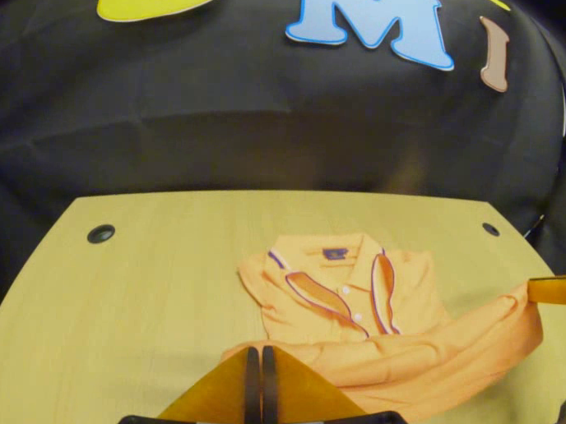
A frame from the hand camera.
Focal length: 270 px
is the pale desk at pixel (128, 308) closer than 57 cm to the camera
True or false?
True.
Quick one: depth of point (405, 285)?
~34.2 cm.
Report the depth value at point (119, 225).
~43.4 cm.
Would you say point (401, 144) is behind point (351, 63), depth-wise, from the camera's view? True or false?
True.
Does point (333, 245) appear closer to the camera than point (315, 110) in this picture? True or false?
True.
Say the depth of point (414, 308).
~30.3 cm.
